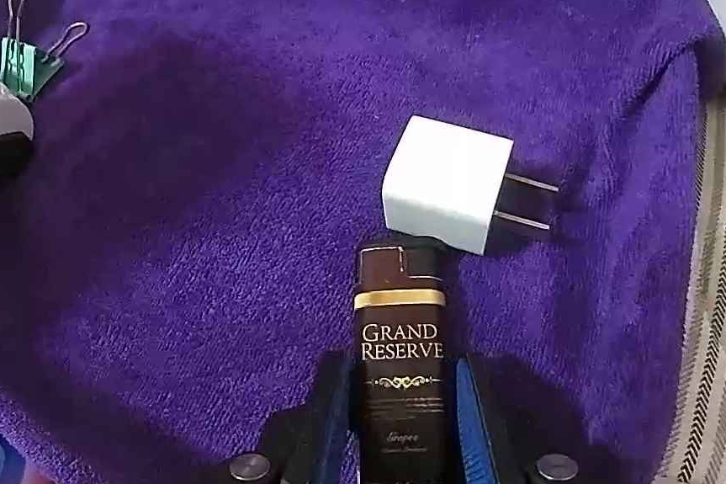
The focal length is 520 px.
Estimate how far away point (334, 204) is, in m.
0.15
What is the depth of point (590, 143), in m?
0.16
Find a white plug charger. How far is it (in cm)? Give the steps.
Pixel: (448, 187)
Edges: (455, 249), (485, 133)
Size in the image = √((485 - 455)² + (249 - 133)²) = 120 px
Actual size ≈ 3.1 cm
Depth = focal length × actual size / size in the image = 520 × 3.1 / 120 = 13.4 cm
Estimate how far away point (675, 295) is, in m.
0.10
